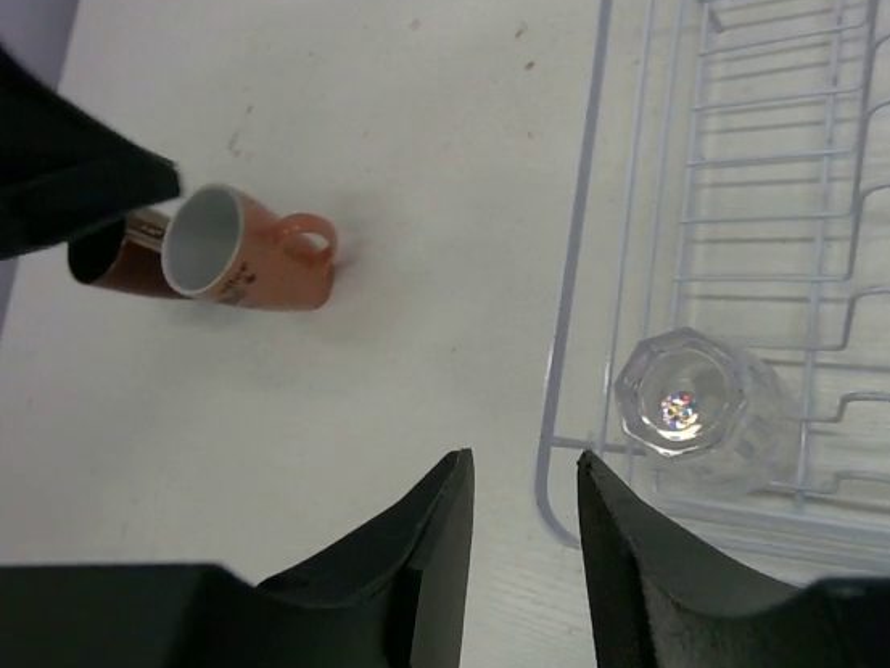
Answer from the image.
For a person standing opposite the camera and facing it, which side of the dark brown mug near x=116, y=258 is the salmon-pink mug near x=284, y=268 on from their point of view, left or right?
Answer:
left
Which edge of the photo, left or right, is the salmon-pink mug near x=284, y=268 nearer to?
Answer:
left
